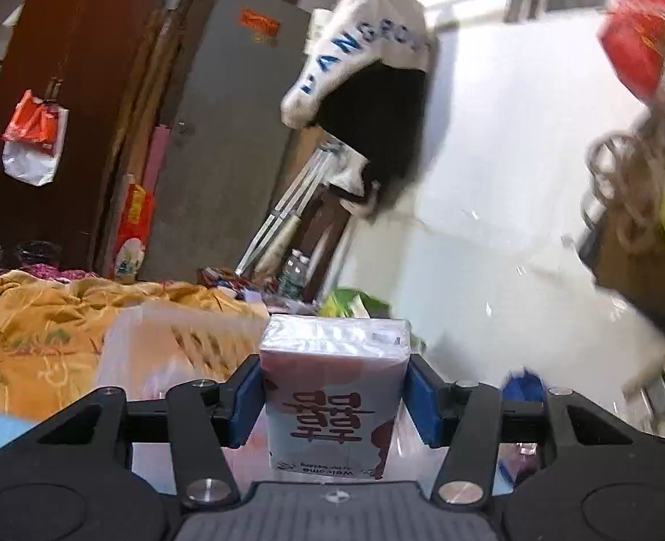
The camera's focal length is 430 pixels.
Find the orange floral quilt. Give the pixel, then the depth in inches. (18, 336), 30.9 inches
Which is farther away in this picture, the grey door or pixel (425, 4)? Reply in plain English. Comparing how far the grey door and pixel (425, 4) are from the camera, the farther is the grey door.
